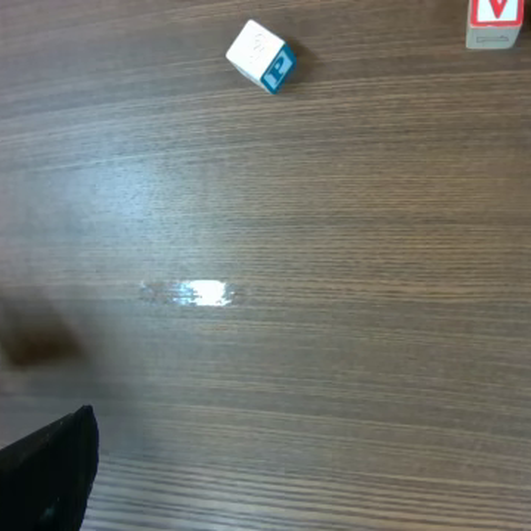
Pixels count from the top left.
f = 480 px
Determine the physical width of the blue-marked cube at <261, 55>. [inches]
1.6 inches
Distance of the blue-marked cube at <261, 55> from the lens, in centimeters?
31.4 centimeters
